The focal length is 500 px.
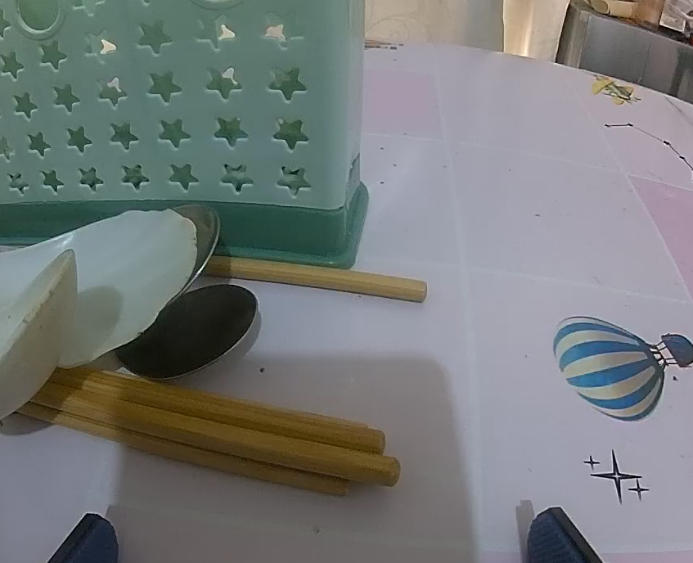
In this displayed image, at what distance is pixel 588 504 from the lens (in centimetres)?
11.5

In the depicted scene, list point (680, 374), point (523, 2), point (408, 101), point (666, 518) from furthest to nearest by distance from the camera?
point (523, 2), point (408, 101), point (680, 374), point (666, 518)

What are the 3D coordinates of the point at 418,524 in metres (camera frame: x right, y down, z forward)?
(0.018, 0.058, 0.112)

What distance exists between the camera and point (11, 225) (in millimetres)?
183

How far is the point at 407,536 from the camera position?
0.110 meters

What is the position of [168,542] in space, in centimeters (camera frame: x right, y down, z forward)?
(-4.4, 6.3, 10.6)

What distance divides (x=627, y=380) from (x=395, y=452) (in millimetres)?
83

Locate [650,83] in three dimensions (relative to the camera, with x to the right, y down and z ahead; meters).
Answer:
(0.834, -0.589, 1.147)

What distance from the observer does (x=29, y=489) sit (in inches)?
4.43

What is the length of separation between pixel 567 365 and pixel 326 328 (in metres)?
0.078

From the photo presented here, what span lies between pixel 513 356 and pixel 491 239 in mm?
58

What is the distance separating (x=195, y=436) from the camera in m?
0.119

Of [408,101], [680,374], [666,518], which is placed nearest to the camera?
[666,518]

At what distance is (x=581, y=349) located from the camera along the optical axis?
15.4cm

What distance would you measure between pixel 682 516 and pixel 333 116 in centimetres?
15.2

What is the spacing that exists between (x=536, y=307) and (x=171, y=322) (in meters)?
0.119

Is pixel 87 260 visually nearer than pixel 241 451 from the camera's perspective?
No

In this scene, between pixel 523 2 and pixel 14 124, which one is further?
pixel 523 2

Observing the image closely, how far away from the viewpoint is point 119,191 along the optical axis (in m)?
0.166

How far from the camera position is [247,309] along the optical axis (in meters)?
0.147

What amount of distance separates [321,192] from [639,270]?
0.133 meters

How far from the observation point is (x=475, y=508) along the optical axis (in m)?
0.115
